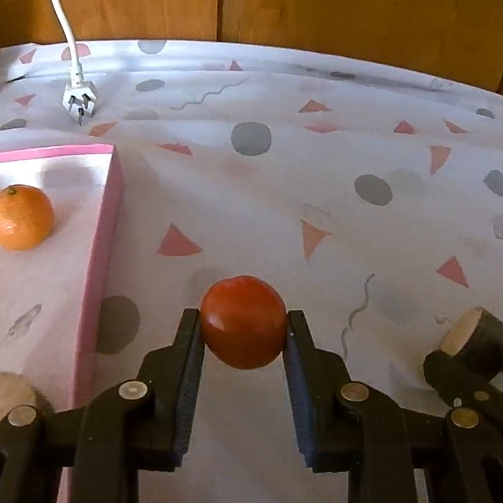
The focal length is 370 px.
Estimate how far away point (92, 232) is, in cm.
20.5
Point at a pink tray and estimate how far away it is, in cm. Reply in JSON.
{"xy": [101, 249], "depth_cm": 17.7}
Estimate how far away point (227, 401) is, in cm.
14.9
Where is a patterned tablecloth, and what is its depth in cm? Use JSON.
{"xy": [365, 177], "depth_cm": 27.0}
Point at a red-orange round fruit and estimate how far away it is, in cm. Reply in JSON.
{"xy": [243, 322], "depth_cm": 10.8}
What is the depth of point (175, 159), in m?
0.259
